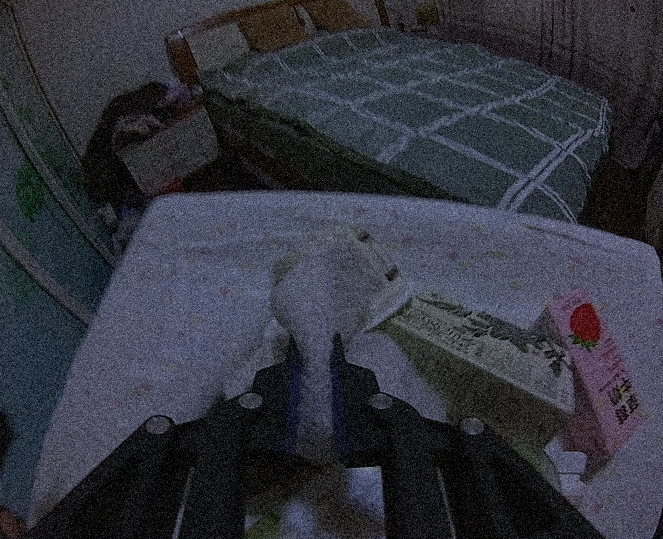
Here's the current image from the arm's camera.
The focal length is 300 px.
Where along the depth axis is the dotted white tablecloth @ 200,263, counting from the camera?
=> 27.5 cm
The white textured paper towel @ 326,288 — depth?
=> 13.0 cm
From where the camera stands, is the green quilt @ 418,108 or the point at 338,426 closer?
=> the point at 338,426
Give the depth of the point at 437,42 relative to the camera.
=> 157.1 cm
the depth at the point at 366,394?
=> 8.4 cm
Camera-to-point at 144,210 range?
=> 154.8 cm
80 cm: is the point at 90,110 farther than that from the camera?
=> yes
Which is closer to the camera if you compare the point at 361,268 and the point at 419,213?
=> the point at 361,268
